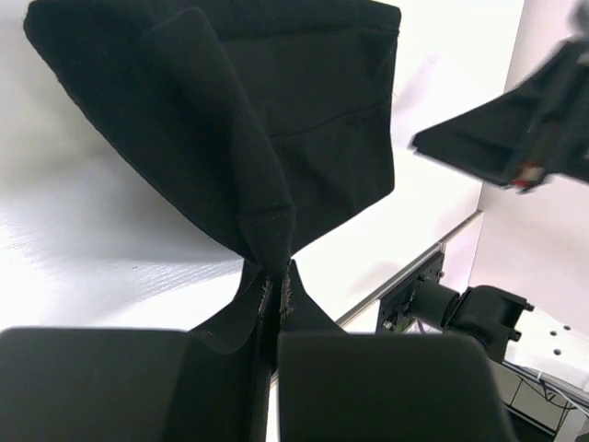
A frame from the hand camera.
- What's nearer the camera in this picture, the point at (513,311) or the point at (273,427)?
- the point at (273,427)
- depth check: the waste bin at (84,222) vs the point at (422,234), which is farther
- no waste bin in view
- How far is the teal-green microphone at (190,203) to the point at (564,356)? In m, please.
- not in view
- What is the depth value of the point at (533,18)? In m, please.
- 0.57 m
- Where in the image can you see the cloth?
- (277,121)
